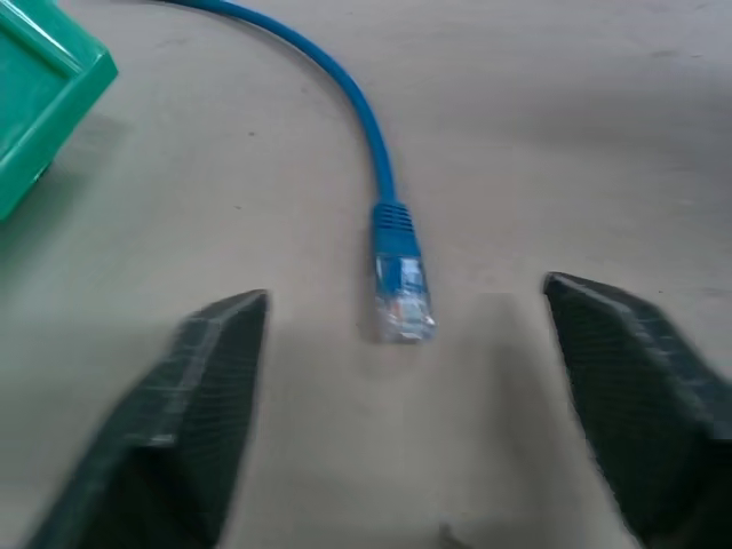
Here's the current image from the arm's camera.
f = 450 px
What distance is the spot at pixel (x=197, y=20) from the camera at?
Around 18.4 cm
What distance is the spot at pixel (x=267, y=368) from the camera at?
Around 10.2 cm
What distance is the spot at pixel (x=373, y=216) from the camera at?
Around 11.9 cm
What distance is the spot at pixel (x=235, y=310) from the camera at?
Around 8.3 cm
